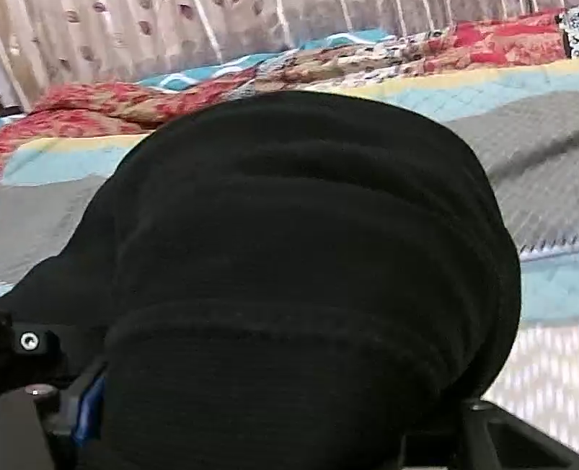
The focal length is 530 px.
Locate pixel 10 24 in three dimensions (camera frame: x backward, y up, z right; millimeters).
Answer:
(-1303, 614, -773)

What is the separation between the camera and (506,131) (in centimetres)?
51.3

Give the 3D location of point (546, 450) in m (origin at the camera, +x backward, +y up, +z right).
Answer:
(-0.074, -0.033, 0.042)

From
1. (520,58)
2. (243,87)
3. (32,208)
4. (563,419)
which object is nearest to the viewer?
(563,419)

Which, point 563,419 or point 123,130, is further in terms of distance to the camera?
point 123,130

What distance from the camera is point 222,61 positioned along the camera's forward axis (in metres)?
1.222

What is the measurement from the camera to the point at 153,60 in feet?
4.168

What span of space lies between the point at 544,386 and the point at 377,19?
3.167 feet

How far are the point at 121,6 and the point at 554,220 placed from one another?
3.765ft

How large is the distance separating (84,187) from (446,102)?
52.3 centimetres

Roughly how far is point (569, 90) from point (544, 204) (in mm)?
169

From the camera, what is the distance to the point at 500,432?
0.082 metres

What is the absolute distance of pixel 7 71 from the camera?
1384 mm

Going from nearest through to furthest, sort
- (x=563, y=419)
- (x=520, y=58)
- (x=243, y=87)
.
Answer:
(x=563, y=419), (x=520, y=58), (x=243, y=87)

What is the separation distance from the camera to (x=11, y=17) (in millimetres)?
1292

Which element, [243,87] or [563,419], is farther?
[243,87]

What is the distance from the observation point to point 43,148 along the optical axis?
86.4 centimetres

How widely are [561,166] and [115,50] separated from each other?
3.799 feet

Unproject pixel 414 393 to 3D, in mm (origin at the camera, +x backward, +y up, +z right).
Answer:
(-86, -26, 22)

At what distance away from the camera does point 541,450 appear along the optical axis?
0.244 ft

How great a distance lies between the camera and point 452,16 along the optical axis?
105.9 centimetres

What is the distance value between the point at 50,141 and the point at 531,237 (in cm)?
78.5
